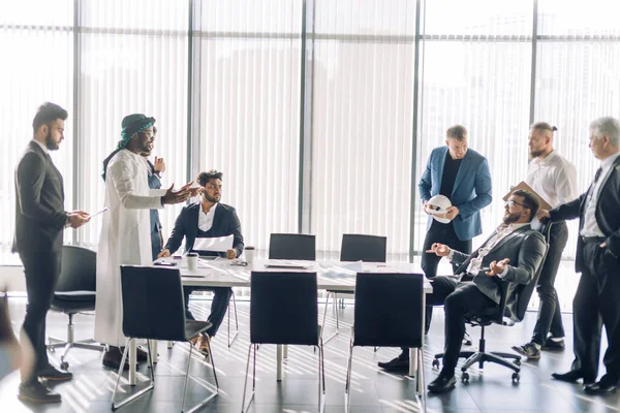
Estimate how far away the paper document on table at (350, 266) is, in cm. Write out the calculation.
Edge pixels: (340, 266), (362, 265)
True size ~ 16.4 cm
Size in the image = sqrt((362 - 340)**2 + (266 - 265)**2) = 22 px
Focal length ~ 690 px
Distance from the camera = focal length * true size / size in the image = 690 * 16.4 / 22 = 514.4 cm
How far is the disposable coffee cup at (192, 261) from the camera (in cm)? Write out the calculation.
Edge pixels: (192, 251), (190, 270)
True size ~ 13.2 cm
Size in the image = sqrt((192 - 190)**2 + (270 - 251)**2) = 19 px
Distance from the camera = focal length * true size / size in the image = 690 * 13.2 / 19 = 479.4 cm
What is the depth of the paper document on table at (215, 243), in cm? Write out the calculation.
Edge pixels: (192, 246), (233, 243)
True size ~ 33.6 cm
Size in the image = sqrt((233 - 192)**2 + (246 - 243)**2) = 41 px
Distance from the camera = focal length * true size / size in the image = 690 * 33.6 / 41 = 565.5 cm
